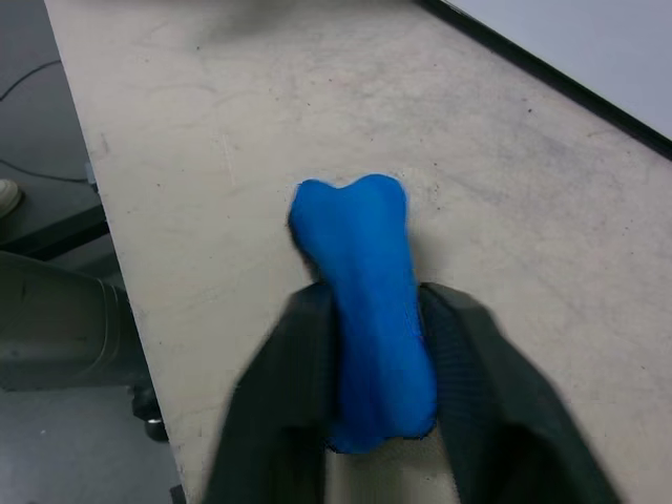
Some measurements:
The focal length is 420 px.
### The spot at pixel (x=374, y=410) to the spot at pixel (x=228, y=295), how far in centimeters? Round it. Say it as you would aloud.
six centimetres

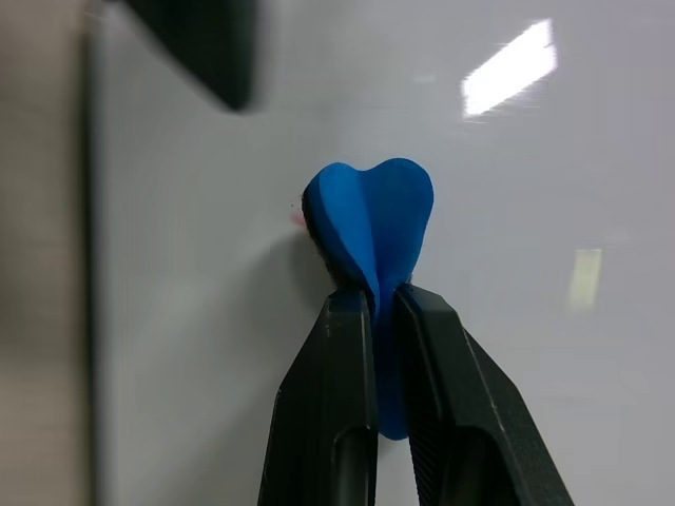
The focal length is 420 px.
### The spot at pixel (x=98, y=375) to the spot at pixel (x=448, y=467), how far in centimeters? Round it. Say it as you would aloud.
ten centimetres

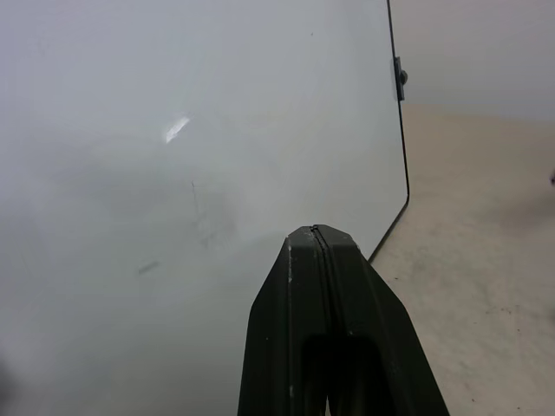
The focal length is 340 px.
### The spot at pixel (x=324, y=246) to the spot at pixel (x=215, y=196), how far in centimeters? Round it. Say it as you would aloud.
five centimetres

